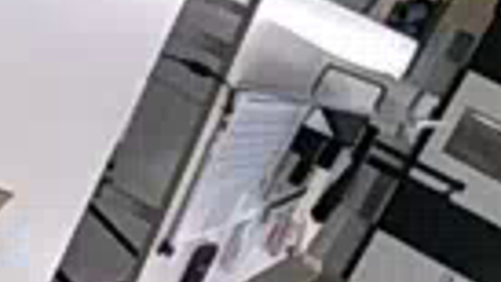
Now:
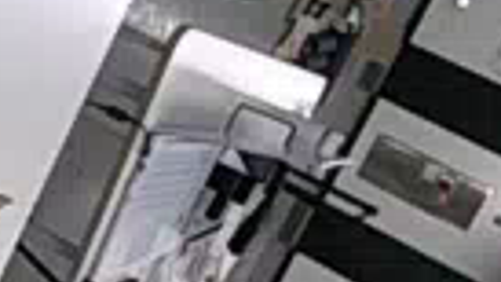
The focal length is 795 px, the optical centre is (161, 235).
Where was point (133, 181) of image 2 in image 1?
[215, 140]
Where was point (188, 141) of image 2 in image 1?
[273, 100]
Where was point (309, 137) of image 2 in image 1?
[400, 99]
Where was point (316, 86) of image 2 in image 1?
[406, 48]
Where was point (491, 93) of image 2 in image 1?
out of view
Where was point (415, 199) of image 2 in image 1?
out of view
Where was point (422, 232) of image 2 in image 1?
out of view
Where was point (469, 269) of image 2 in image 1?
out of view
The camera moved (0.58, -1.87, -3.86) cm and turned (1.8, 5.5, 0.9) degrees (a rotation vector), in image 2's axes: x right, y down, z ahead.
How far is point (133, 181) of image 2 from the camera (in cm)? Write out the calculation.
Same point in image 1: (215, 140)
Lens distortion: small
Corrected for the turn = (215, 140) rotated by (-1.8, -5.5, -0.9) degrees = (137, 165)
Parallax in y = 165 − 181 = -16 px
Pixels from centre = 165 − 235 = -70 px
Depth = (focal length × move down − pixels from centre × move ahead) / parallax = (795 × (-1.87) − (-70) × (-3.86)) / (-16) = (-1486.65 − 270.2) / (-16) = -1756.85 / (-16) = 109.8 cm
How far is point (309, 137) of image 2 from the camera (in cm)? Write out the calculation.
Same point in image 1: (400, 99)
Lens distortion: small
Corrected for the turn = (400, 99) rotated by (-1.8, -5.5, -0.9) degrees = (316, 124)
Parallax in y = 124 − 137 = -13 px
Pixels from centre = 124 − 235 = -111 px
Depth = (focal length × move down − pixels from centre × move ahead) / parallax = (795 × (-1.87) − (-111) × (-3.86)) / (-13) = (-1486.65 − 428.46) / (-13) = -1915.11 / (-13) = 147.3 cm
